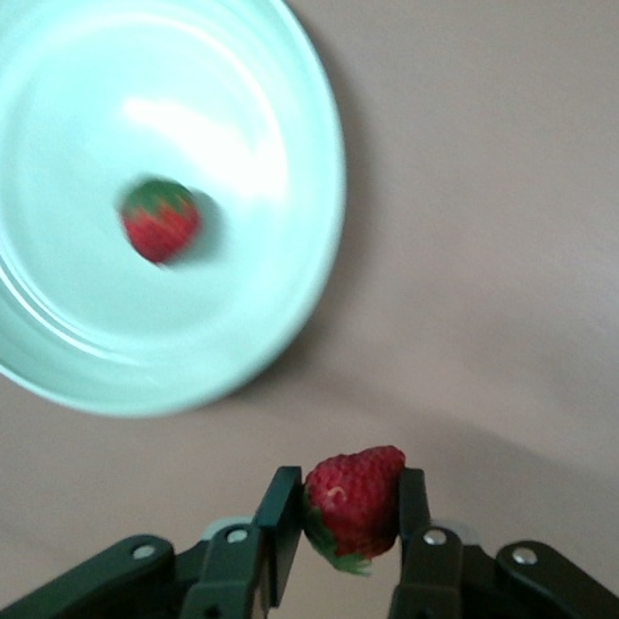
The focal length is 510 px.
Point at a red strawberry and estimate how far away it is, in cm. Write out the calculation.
Position in the image: (353, 500)
Edge pixels: (345, 572), (356, 453)
Apparent size = √((356 - 345)² + (572 - 453)²) = 120 px
Actual size ≈ 3.2 cm
Distance from the camera = focal length · actual size / apparent size = 510 · 3.2 / 120 = 13.6 cm
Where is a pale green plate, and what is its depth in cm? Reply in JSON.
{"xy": [299, 286], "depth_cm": 20.6}
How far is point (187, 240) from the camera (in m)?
0.212
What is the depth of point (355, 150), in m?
0.216
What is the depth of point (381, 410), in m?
0.234
